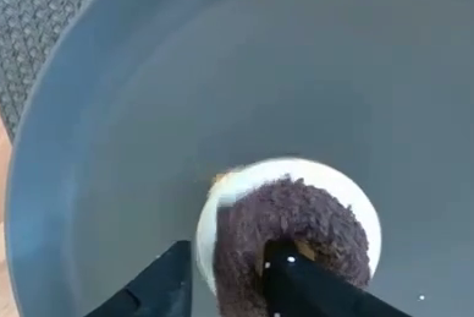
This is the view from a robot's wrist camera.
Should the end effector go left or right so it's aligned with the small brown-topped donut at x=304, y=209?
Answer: Right
